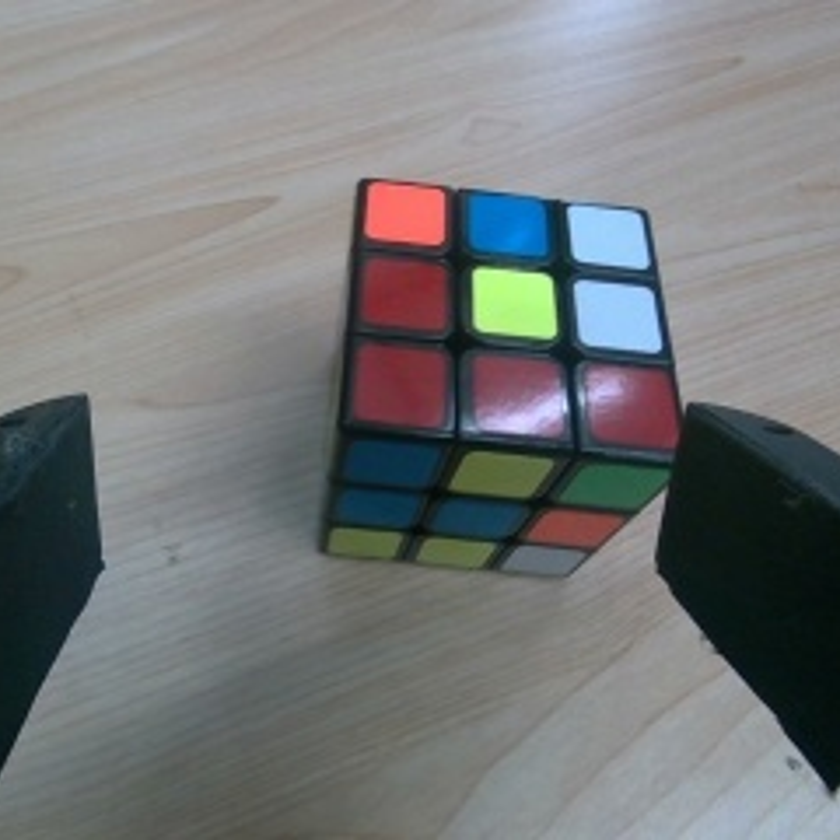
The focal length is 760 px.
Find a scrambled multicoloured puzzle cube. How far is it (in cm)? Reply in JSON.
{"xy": [509, 414], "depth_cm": 12.1}
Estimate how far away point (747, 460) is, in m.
0.082
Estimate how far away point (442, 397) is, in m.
0.122
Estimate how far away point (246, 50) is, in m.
0.250
